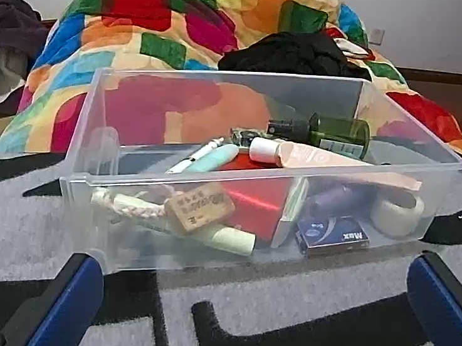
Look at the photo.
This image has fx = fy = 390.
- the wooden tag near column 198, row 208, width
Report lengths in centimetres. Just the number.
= 3.1
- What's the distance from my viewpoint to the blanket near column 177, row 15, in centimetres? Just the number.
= 81.3
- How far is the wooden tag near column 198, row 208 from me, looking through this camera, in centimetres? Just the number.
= 20.1
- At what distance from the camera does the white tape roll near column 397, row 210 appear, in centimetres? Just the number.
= 24.9
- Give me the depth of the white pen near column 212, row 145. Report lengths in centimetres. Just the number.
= 33.7
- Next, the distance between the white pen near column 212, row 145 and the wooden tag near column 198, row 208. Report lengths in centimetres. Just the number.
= 14.0
